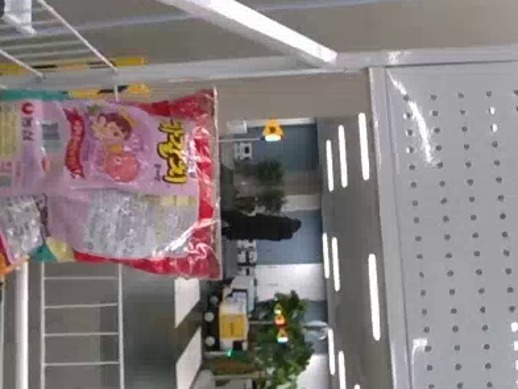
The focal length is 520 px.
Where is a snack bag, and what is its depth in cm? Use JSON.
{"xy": [74, 179], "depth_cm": 41.5}
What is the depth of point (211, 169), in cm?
48.2
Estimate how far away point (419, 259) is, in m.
0.462
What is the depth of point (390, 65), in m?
0.486
